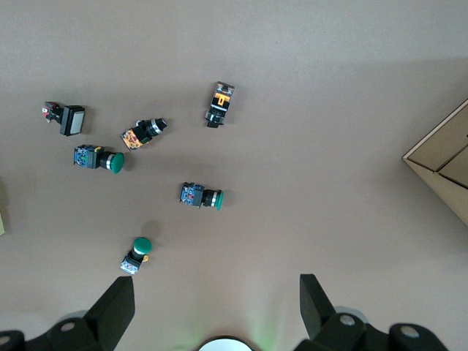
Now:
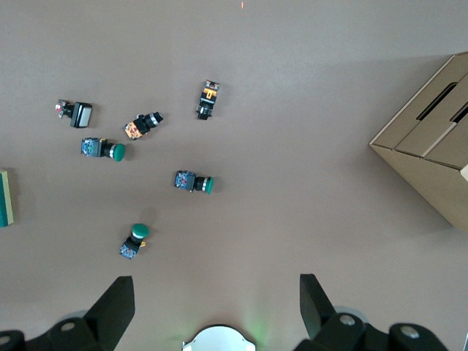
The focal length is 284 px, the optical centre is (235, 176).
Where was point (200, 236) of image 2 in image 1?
[208, 251]
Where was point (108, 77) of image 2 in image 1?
[102, 75]
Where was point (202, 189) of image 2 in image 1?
[211, 205]
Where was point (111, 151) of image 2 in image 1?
[108, 161]
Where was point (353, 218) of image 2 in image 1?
[377, 236]
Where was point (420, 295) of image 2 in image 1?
[441, 314]
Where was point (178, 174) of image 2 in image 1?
[184, 188]
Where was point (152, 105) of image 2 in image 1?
[154, 109]
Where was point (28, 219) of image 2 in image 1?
[20, 229]
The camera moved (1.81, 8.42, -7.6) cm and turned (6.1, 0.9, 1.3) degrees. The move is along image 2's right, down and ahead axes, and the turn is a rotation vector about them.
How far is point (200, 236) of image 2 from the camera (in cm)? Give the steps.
Match in image 1: (208, 251)
Lens distortion: small
Without the rotation = (208, 251) rotated by (-6.1, -0.9, -1.3) degrees = (205, 285)
Parallax in y = 285 - 236 = 49 px
Pixels from centre = 285 - 176 = 109 px
Depth = (focal length · move down - pixels from centre · move ahead) / parallax = (284 · 8.42 - 109 · (-7.6)) / 49 = (2391.28 - (-828.4)) / 49 = 3219.68 / 49 = 65.7 cm
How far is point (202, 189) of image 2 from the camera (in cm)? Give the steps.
Match in image 1: (211, 205)
Lens distortion: small
Without the rotation = (211, 205) rotated by (-6.1, -0.9, -1.3) degrees = (207, 237)
Parallax in y = 237 - 189 = 48 px
Pixels from centre = 237 - 176 = 61 px
Depth = (focal length · move down - pixels from centre · move ahead) / parallax = (284 · 8.42 - 61 · (-7.6)) / 48 = (2391.28 - (-463.6)) / 48 = 2854.88 / 48 = 59.5 cm
